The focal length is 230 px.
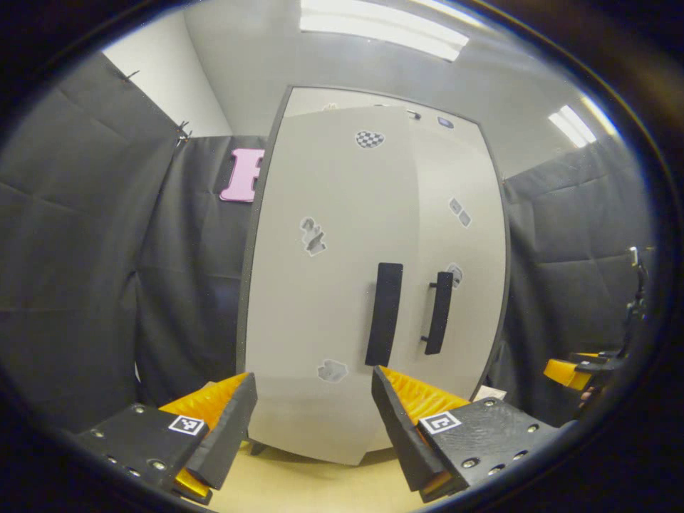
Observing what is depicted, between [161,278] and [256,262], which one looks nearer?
[256,262]

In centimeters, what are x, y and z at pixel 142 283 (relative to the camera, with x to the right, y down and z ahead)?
(-88.3, 14.1, 72.4)

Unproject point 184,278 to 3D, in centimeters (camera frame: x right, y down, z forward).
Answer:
(-67.2, 10.7, 80.8)

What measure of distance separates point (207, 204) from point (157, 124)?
0.598 metres

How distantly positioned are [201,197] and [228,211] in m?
0.176

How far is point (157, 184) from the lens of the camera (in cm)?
79.5

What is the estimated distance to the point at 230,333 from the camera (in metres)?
0.840

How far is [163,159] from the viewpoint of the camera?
795mm

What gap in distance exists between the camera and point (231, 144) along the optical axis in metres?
0.957

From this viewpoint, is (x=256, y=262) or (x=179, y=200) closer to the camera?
(x=256, y=262)

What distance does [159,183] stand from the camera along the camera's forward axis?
80.8cm

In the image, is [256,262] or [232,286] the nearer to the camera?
[256,262]

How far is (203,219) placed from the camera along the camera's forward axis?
873 mm

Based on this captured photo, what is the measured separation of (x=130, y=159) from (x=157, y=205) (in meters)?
0.314

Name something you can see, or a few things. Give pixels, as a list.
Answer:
- table (292,484)
- cabinet (349,285)

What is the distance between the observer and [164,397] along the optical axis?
66.6 centimetres

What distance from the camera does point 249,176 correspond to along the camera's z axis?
3.121 ft

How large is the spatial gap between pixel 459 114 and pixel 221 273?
109.1cm
